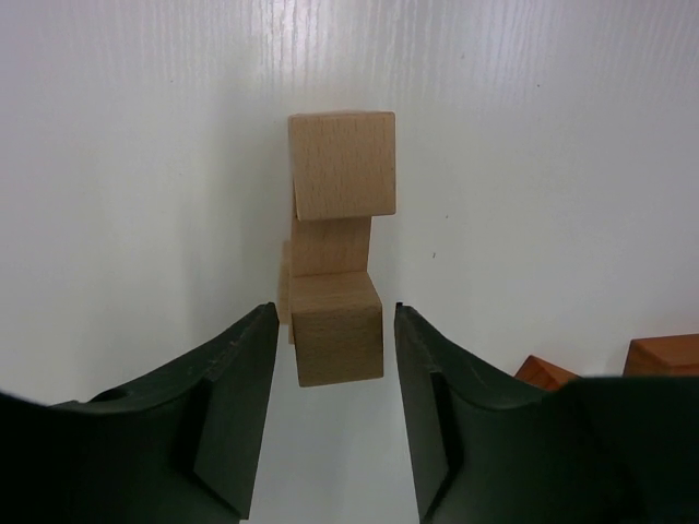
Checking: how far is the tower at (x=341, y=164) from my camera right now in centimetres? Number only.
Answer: 12.3
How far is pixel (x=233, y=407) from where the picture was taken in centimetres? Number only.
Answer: 9.9
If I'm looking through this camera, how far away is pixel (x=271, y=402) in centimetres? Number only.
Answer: 23.5
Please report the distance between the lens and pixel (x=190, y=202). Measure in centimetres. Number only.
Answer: 19.3
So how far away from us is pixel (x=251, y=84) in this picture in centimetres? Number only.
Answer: 17.9
